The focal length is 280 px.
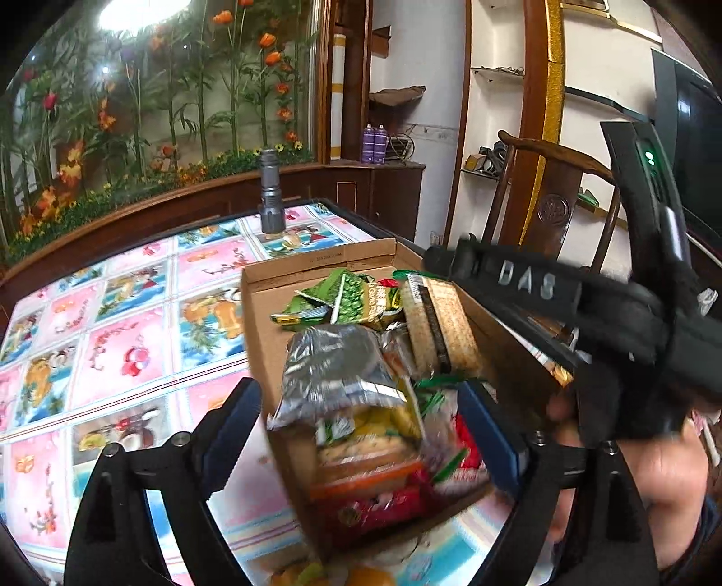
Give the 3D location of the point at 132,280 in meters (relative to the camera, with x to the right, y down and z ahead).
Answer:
(-0.371, -0.038, 0.338)

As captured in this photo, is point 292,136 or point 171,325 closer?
point 171,325

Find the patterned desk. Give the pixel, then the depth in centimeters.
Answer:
(136, 334), 24.5 centimeters

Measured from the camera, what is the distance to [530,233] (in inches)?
27.59

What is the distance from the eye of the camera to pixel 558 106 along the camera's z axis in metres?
0.698

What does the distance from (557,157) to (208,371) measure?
2.923ft

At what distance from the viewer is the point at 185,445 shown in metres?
0.062

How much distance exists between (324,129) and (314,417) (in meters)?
1.438

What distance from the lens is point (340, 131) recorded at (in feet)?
4.548

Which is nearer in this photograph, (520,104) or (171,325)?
(171,325)

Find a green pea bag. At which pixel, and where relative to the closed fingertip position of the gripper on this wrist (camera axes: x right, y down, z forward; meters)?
(361, 298), offset (0.001, -0.039, 0.101)

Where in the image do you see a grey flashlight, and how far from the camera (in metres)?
[270, 194], 0.439 metres

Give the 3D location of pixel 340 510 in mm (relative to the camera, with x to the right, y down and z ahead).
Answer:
(-12, 117, 124)

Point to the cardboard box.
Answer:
[289, 289]

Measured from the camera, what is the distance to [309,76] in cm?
105.0

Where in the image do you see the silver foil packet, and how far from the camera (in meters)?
(334, 370), 0.151 meters

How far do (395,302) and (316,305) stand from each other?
70 millimetres

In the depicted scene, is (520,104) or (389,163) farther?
(389,163)

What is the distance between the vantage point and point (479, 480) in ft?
0.459

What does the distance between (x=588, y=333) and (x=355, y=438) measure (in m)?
0.140

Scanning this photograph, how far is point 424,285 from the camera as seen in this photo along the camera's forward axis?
0.744ft

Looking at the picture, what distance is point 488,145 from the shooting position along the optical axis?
1.099 meters
